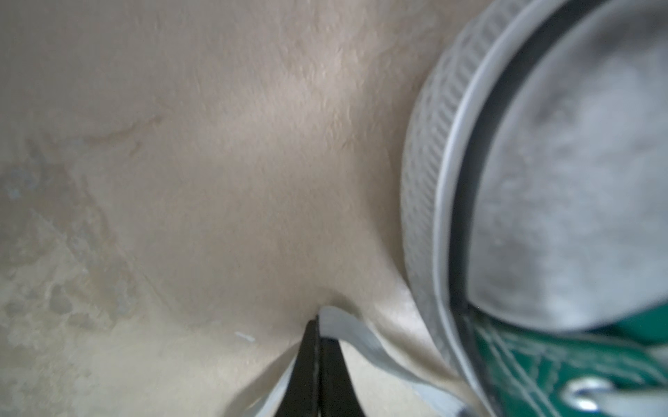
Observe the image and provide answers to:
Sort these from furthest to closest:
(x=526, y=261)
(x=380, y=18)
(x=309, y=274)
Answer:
(x=309, y=274) → (x=380, y=18) → (x=526, y=261)

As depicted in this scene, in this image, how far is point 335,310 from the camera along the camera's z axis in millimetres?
94

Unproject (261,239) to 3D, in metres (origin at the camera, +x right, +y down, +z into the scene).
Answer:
(-0.023, 0.014, 0.091)

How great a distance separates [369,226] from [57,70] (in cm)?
12.6

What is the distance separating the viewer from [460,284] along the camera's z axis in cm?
5.2

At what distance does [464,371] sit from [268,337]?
0.073 m

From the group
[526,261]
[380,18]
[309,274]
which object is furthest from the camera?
[309,274]

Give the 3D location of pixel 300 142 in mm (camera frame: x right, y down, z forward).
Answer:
(-7, -19, 82)

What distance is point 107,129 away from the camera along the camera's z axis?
8.8 cm

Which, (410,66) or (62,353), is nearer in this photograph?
(410,66)

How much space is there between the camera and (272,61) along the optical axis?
77 mm

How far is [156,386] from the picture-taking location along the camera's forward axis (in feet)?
0.374

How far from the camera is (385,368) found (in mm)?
98

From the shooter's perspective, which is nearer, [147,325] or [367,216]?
[367,216]

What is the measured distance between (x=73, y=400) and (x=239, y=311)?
112 millimetres

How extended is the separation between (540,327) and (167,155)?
115mm

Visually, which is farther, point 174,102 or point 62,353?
point 62,353

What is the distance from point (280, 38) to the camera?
0.075 meters

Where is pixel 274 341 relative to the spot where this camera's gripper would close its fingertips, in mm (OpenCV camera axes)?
(-20, 6, 7)

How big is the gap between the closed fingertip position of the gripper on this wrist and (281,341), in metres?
0.019

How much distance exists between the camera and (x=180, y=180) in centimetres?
8.9

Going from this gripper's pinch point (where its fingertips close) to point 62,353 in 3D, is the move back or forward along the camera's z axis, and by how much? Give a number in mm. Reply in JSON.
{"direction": "forward", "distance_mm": 22}

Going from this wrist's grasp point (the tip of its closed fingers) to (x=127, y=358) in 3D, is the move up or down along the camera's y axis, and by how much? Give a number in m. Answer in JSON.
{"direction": "down", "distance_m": 0.020}

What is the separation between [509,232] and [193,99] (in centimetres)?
9.7

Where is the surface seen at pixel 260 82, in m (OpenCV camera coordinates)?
(-0.020, -0.037, 0.079)

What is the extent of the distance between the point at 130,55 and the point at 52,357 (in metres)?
0.144

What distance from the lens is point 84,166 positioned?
0.092 meters
